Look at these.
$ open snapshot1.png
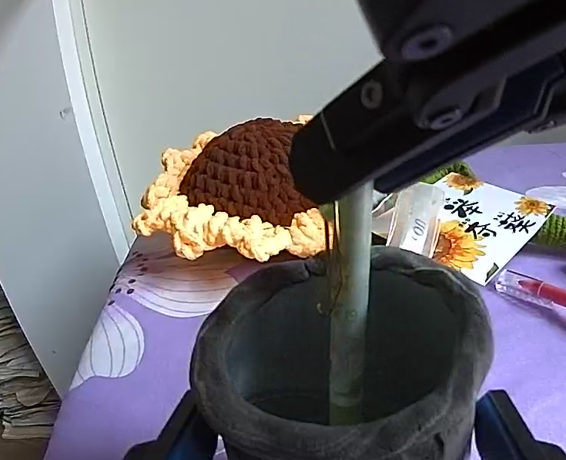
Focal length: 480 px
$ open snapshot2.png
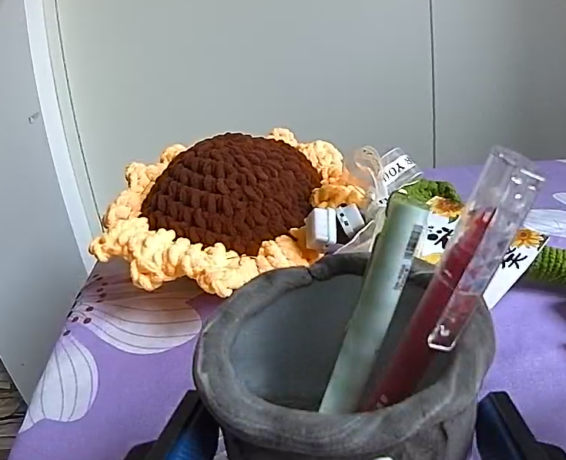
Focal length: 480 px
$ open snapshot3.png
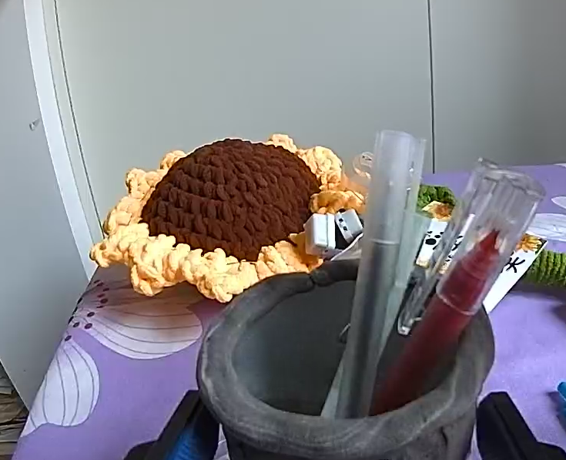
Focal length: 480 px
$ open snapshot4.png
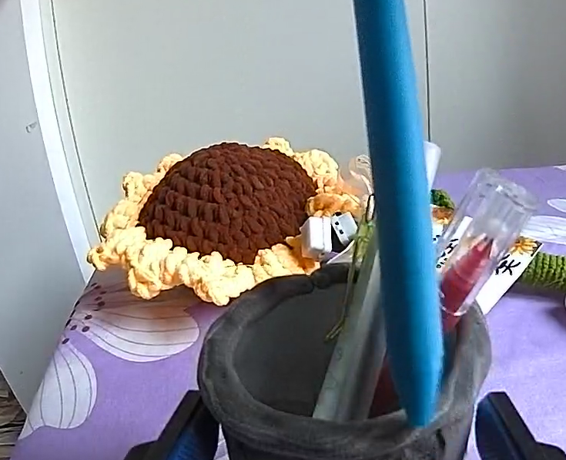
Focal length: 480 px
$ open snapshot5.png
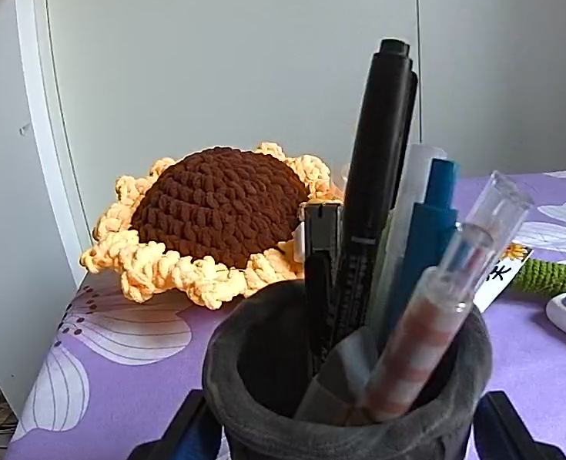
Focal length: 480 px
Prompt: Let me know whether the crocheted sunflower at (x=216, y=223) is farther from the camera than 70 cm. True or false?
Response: false

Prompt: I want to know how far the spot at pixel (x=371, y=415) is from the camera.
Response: 8.9 cm

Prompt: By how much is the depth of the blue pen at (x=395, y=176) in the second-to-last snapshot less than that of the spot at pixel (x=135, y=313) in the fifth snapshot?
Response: 23.7 cm

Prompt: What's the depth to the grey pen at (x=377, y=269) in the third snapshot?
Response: 11.0 cm

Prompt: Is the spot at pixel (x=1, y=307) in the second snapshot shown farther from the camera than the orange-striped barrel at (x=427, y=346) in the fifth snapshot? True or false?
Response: true

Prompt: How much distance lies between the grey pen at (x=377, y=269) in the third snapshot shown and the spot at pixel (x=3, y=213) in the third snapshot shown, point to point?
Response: 64.0 cm

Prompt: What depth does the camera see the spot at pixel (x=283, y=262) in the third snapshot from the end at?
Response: 28.3 cm

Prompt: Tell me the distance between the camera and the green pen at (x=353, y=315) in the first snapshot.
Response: 11.0 cm

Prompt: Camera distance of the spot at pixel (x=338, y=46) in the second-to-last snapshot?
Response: 61.4 cm

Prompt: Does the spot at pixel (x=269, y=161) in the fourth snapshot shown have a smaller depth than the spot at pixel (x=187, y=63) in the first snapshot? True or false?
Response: true

